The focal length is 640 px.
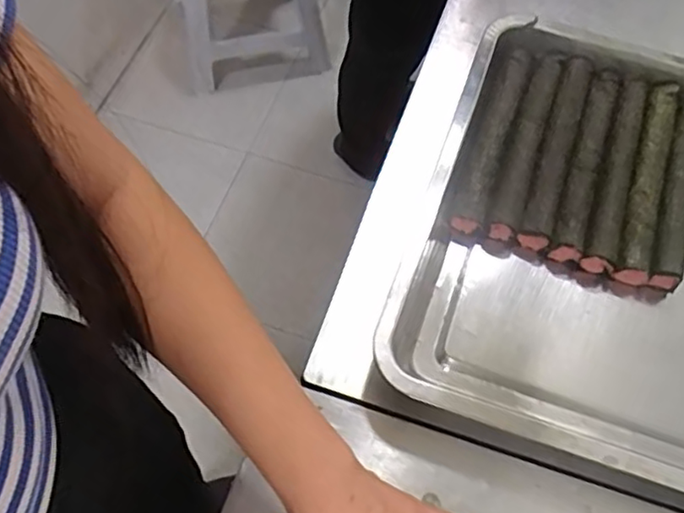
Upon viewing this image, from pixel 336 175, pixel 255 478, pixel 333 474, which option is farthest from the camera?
pixel 336 175

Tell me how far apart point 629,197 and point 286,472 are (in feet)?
1.236

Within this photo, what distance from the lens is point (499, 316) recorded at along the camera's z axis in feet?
1.707

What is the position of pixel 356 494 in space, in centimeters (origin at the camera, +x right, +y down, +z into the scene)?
(0.9, 13.8, 36.7)

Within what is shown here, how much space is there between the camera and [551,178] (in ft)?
1.790

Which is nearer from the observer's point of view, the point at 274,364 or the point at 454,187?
the point at 274,364

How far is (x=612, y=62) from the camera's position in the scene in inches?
23.04

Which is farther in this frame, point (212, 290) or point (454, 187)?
point (454, 187)

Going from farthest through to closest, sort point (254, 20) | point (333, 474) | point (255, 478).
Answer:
point (254, 20)
point (255, 478)
point (333, 474)

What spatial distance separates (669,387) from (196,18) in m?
1.305

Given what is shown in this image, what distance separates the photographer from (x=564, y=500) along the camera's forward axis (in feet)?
1.490

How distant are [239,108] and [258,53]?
15.7cm

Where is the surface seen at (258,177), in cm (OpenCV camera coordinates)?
(-20.0, -19.1, 156.0)

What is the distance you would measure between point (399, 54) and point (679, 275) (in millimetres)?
824

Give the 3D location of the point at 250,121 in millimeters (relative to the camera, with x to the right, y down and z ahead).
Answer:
(-226, -335, 1599)

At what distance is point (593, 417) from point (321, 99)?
1230 mm

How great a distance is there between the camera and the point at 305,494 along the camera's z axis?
14.07 inches

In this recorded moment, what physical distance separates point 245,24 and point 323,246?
0.726 metres

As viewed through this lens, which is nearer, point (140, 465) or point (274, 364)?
point (274, 364)

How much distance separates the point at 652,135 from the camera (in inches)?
22.25

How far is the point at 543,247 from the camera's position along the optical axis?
52.9cm

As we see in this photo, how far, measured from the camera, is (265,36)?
1628mm

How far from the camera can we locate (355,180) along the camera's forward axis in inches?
58.59
